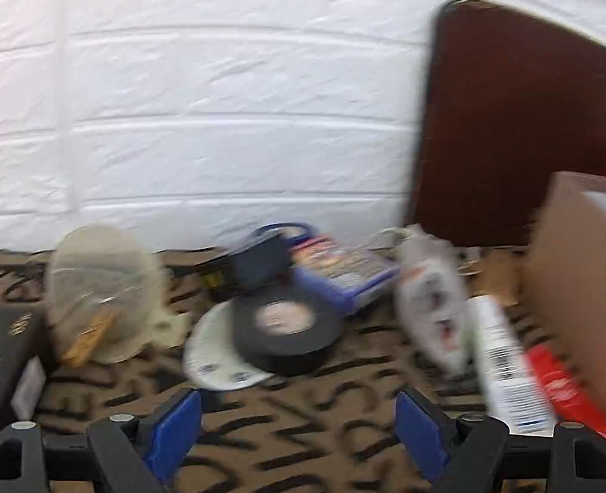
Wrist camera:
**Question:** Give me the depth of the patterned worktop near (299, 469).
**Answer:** 183 mm

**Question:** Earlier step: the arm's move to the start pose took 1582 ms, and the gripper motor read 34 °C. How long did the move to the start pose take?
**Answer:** 1582 ms

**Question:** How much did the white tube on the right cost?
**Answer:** The photo can't show its price.

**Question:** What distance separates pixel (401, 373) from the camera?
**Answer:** 243 mm

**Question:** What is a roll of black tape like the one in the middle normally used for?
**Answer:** Insulating or wrapping electrical wires

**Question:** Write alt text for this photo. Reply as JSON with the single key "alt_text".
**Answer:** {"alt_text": "A gripper with blue pads reaches toward assorted small items on a brown surface with black lettering, in front of a white brick-patterned wall."}

